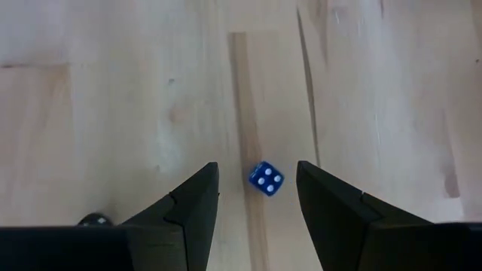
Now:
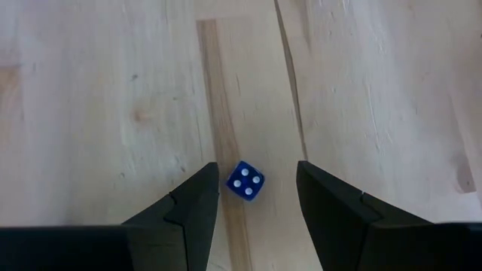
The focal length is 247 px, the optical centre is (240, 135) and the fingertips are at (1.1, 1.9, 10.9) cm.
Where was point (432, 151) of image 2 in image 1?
[425, 160]
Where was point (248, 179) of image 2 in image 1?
[269, 178]
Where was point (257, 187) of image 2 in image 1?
[277, 185]
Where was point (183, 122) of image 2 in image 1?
[213, 124]
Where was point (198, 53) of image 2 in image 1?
[228, 63]
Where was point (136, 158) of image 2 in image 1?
[170, 153]
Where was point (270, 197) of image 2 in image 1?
[289, 194]
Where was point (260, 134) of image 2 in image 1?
[281, 138]
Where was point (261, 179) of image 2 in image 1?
[281, 178]
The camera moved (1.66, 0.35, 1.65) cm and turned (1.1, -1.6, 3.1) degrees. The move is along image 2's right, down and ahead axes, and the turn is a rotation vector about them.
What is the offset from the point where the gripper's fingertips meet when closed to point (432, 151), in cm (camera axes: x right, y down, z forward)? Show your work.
Match in image 1: (425, 160)
Lens distortion: small
Corrected for the turn = (425, 160) rotated by (-1.1, 1.6, -3.1) degrees = (438, 155)
Parallax in x = 438 − 432 = 6 px, too small to triangulate
Depth ≈ 12.9 cm
Right of the camera ≈ 10.2 cm
Down from the camera ≈ 0.9 cm
From the fingertips = (right, down, depth) − fingertips = (10.2, 0.9, 12.9) − (1.1, 1.9, 10.9) = (9.1, -1.0, 2.0) cm
If I closed now, would that point be between the fingertips? no
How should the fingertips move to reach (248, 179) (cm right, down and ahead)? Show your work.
Match in image 1: (269, 178)
Lens distortion: small
Corrected for the turn = (269, 178) rotated by (-1.1, 1.6, -3.1) degrees = (279, 181)
Parallax in x = 279 − 248 = 31 px
Pixels from centre = 279 − 240 = 39 px
Depth = (focal length × move right − pixels from centre × move ahead) ÷ parallax = (247 × 1.66 − 39 × 1.65) ÷ 31 = (410.02 − 64.35) ÷ 31 = 345.67 ÷ 31 = 11.2 cm
Right of the camera = (x − centre x) × depth ÷ focal length = (248 − 240) × 11.2 ÷ 247 = 0.4 cm
Down from the camera = (y − centre y) × depth ÷ focal length = (179 − 135) × 11.2 ÷ 247 = 2.0 cm
From the fingertips = (right, down, depth) − fingertips = (0.4, 2.0, 11.2) − (1.1, 1.9, 10.9) = (-0.7, 0.1, 0.3) cm
If I closed now, would that point be between the fingertips? yes
